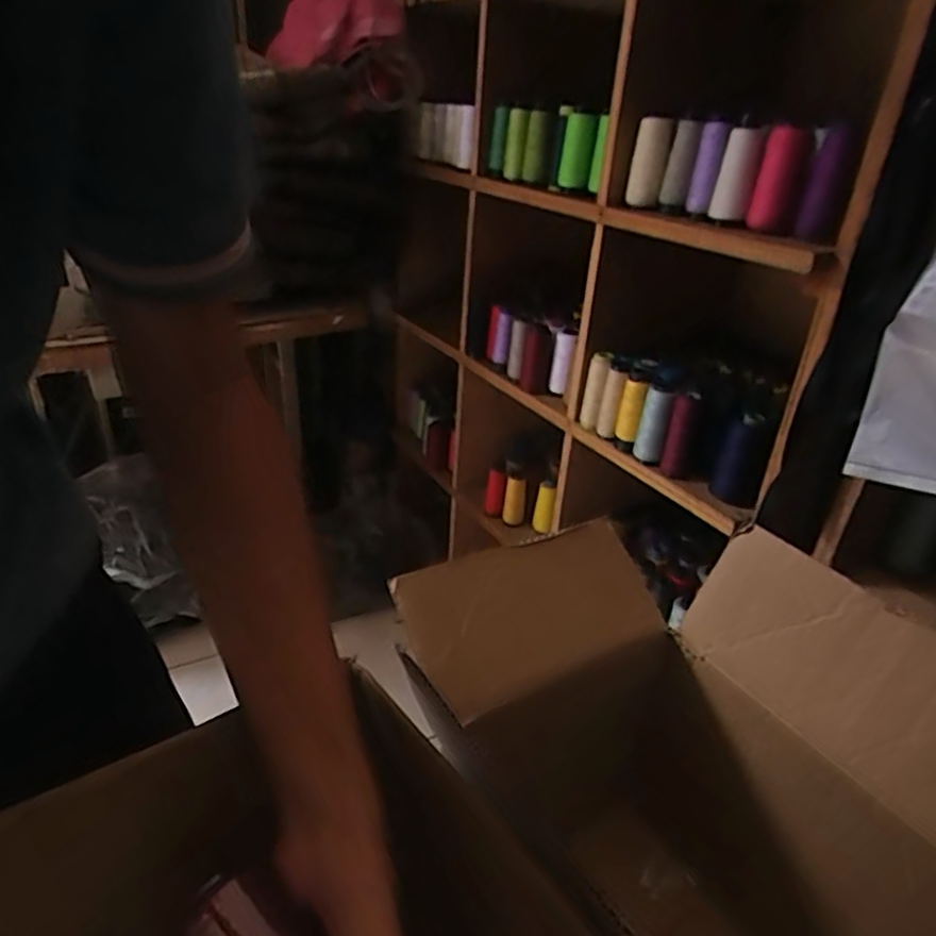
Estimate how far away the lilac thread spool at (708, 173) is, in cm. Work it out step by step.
Endpoints: (718, 119), (694, 216)
Real size ≈ 11.4 cm
Size in the image = sqrt((718 - 694)^2 + (216 - 119)^2) = 100 px
Focal length ≈ 660 px
Depth = focal length * real size / size in the image = 660 * 11.4 / 100 = 75.2 cm
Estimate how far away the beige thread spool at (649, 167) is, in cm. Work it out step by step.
Endpoints: (659, 116), (638, 208)
Real size ≈ 11.8 cm
Size in the image = sqrt((659 - 638)^2 + (208 - 116)^2) = 94 px
Depth = focal length * real size / size in the image = 660 * 11.8 / 94 = 82.9 cm
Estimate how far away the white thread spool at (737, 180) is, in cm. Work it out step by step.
Endpoints: (750, 127), (724, 222)
Real size ≈ 10.9 cm
Size in the image = sqrt((750 - 724)^2 + (222 - 127)^2) = 98 px
Depth = focal length * real size / size in the image = 660 * 10.9 / 98 = 73.4 cm
